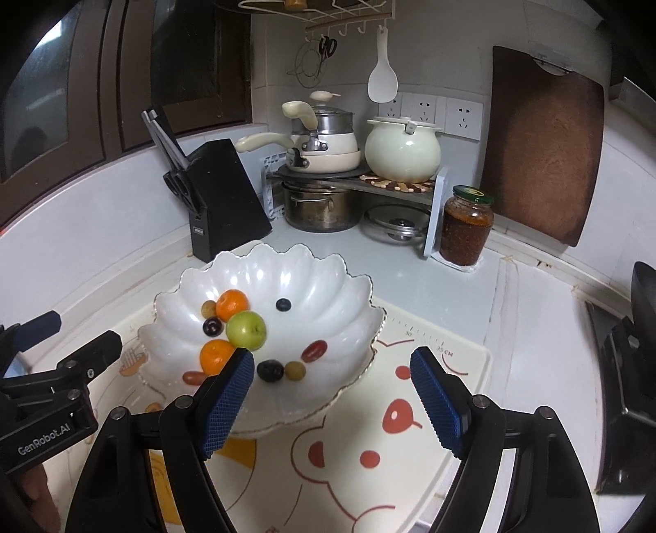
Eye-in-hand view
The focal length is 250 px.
How big is the depth gap between the point at [287, 272] and the point at [358, 459]?
a) 4.4 inches
b) 6.9 inches
c) 10.8 inches
d) 16.9 inches
b
How big is the depth gap between the point at [425, 259] and the point at [262, 487]?
a) 19.8 inches
b) 7.6 inches
c) 32.0 inches
d) 12.3 inches
d
How big is the depth gap between the point at [281, 313] and the point at [526, 416]?
a) 6.1 inches
b) 21.3 inches
c) 3.2 inches
d) 11.4 inches
d
Range to the point at [217, 177]?
a) 15.4 inches
b) 71.2 inches
c) 33.1 inches
a
